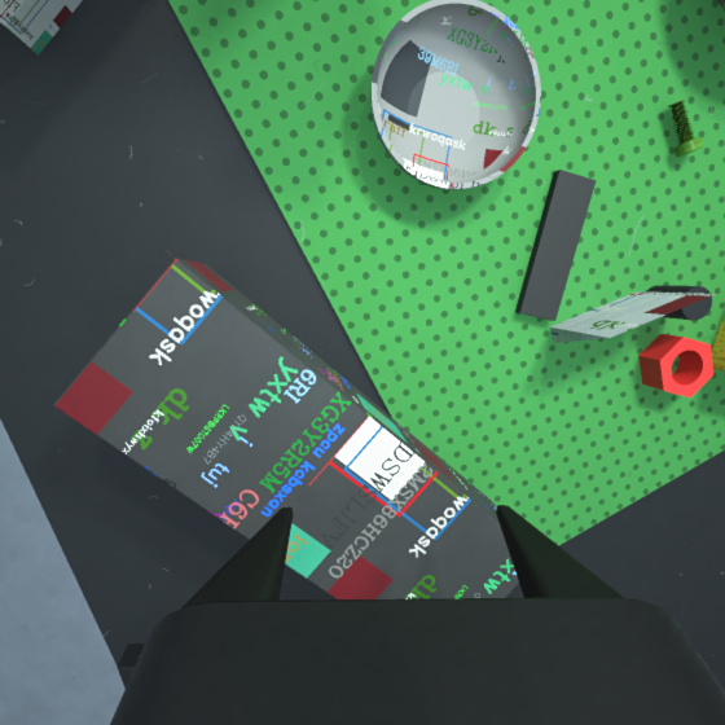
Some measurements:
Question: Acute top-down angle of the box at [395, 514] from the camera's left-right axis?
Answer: 41 degrees

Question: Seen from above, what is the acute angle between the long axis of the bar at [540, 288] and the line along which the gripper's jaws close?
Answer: 76 degrees

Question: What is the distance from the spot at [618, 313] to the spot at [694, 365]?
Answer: 7 centimeters

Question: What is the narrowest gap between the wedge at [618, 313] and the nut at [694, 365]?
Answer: 2 centimeters

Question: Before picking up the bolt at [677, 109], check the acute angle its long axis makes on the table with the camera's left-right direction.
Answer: 65 degrees

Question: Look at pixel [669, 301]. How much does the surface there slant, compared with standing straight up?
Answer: 0 degrees

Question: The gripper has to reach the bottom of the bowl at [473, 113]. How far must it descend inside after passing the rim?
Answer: 2 centimeters

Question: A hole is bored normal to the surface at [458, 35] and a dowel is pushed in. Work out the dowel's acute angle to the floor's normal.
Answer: 40 degrees

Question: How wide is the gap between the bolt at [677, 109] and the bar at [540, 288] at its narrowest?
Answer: 5 centimeters

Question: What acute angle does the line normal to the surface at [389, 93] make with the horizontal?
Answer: 55 degrees

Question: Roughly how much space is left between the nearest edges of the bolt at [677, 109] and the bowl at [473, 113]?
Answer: 8 centimeters

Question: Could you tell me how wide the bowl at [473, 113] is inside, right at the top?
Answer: 8 centimeters

